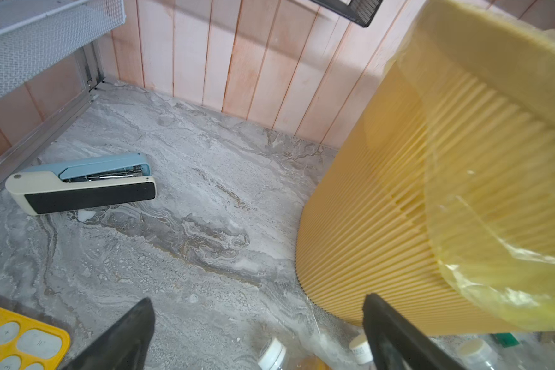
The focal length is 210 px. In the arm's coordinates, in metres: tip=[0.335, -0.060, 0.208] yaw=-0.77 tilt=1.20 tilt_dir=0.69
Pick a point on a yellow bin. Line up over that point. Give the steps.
Yellow bin: at (465, 111)
Spot straight below the gripper: (207, 356)
Error right in the picture ≈ 0.099 m
Error up in the picture ≈ 0.081 m
Picture right, in the arm's axes = (cos(yaw), sin(yaw)) = (cos(-0.77), sin(-0.77)) = (0.718, -0.696)
Picture up, in the arm's axes = (-sin(yaw), cos(yaw)) = (0.696, 0.718)
Move = error right * picture right + error up * picture up = 0.099 * (0.718, -0.696) + 0.081 * (0.696, 0.718) = (0.127, -0.011) m
Target = tip + move = (0.335, -0.060) + (0.127, -0.011) = (0.462, -0.071) m
Length of the move = sqrt(0.127^2 + (-0.011)^2) = 0.127 m
Lined up before moving (within 0.02 m)? 0.127 >= 0.02, so no
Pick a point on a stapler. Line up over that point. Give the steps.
Stapler: at (110, 179)
Spot straight below the gripper: (207, 356)
Error right in the picture ≈ -0.158 m
Error up in the picture ≈ 0.171 m
Picture right, in the arm's axes = (cos(yaw), sin(yaw)) = (cos(-0.77), sin(-0.77)) = (0.718, -0.696)
Picture up, in the arm's axes = (-sin(yaw), cos(yaw)) = (0.696, 0.718)
Move = error right * picture right + error up * picture up = -0.158 * (0.718, -0.696) + 0.171 * (0.696, 0.718) = (0.006, 0.233) m
Target = tip + move = (0.335, -0.060) + (0.006, 0.233) = (0.341, 0.173) m
Length of the move = sqrt(0.006^2 + 0.233^2) = 0.233 m
Lined up before moving (within 0.02 m)? 0.233 >= 0.02, so no
